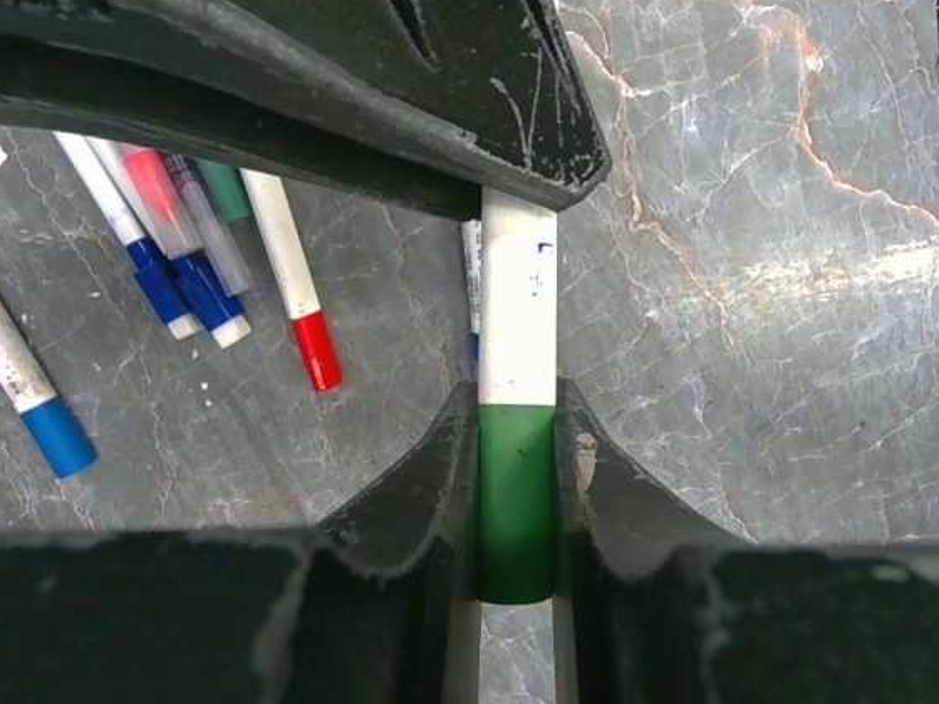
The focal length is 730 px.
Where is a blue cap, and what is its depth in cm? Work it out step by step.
Pixel: (59, 436)
Edge pixels: (39, 405), (81, 470)
Span in the image = √((81 − 39)² + (470 − 405)²) = 77 px
Real span ≈ 3.0 cm
Distance from the camera = focal length × real span / span in the image = 730 × 3.0 / 77 = 28.4 cm
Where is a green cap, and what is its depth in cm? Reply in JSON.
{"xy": [232, 205], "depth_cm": 26.7}
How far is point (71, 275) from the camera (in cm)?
28.5
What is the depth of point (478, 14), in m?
0.10
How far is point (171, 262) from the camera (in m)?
0.27
